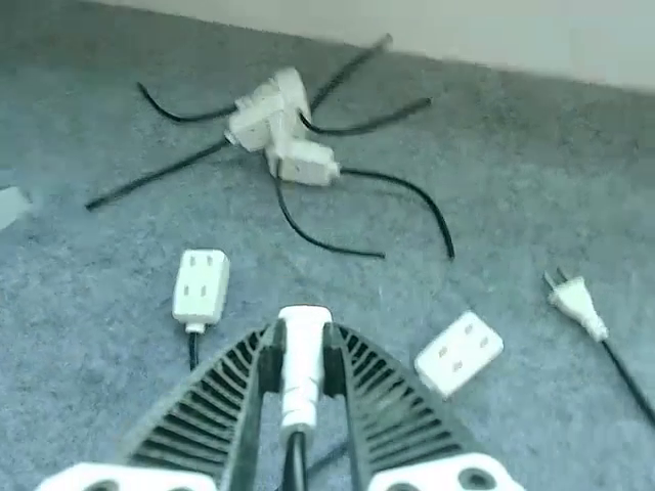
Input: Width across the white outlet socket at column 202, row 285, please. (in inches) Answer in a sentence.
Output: The width across the white outlet socket at column 202, row 285 works out to 1.4 inches.
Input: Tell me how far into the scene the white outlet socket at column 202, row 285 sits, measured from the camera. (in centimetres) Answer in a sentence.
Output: The range from the camera to the white outlet socket at column 202, row 285 is 31.0 centimetres.
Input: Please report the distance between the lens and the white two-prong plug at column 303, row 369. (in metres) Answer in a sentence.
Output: The white two-prong plug at column 303, row 369 has a depth from the camera of 0.116 metres.
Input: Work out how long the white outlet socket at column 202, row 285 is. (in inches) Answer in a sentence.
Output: Judging from the image, the white outlet socket at column 202, row 285 is about 2.2 inches long.
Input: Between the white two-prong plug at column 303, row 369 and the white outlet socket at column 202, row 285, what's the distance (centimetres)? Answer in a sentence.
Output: In the real scene, the white two-prong plug at column 303, row 369 and the white outlet socket at column 202, row 285 are separated by 21.1 centimetres, point to point.
